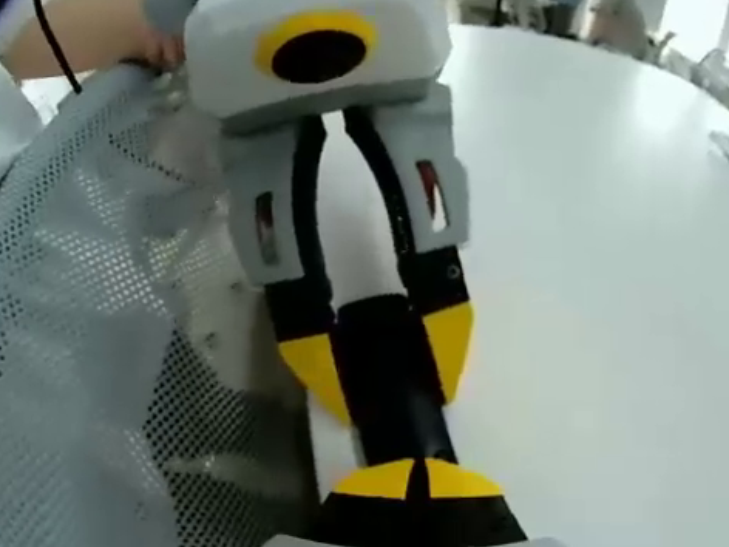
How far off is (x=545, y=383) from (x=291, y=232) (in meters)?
0.136

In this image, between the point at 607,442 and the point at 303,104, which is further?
the point at 607,442

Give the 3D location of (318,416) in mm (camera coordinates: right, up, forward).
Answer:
(-23, -67, 144)

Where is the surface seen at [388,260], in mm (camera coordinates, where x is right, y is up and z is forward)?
(14, 7, 187)

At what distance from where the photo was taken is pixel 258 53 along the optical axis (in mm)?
57

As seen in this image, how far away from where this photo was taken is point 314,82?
0.069m

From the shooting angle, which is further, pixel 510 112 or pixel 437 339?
pixel 510 112

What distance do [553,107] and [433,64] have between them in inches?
12.46

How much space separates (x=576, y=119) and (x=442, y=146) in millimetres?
290

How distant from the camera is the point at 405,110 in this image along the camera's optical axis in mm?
104

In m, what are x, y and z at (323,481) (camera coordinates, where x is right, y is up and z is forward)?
(-0.022, -0.093, 0.126)

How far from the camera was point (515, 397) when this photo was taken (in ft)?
0.445

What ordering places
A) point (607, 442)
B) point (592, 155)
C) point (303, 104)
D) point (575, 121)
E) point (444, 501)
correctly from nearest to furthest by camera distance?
point (444, 501) → point (303, 104) → point (607, 442) → point (592, 155) → point (575, 121)

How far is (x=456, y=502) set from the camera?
6.6 centimetres

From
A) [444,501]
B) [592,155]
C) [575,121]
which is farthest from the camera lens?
[575,121]

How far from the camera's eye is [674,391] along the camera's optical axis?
115 millimetres

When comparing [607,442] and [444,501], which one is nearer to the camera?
[444,501]

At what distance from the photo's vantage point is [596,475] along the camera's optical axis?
0.105 meters

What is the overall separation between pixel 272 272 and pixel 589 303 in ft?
0.553

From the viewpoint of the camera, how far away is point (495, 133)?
0.842 feet

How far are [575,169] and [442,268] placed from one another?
0.203 meters

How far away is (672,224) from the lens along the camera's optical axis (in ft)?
0.599

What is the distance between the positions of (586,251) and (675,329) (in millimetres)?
85
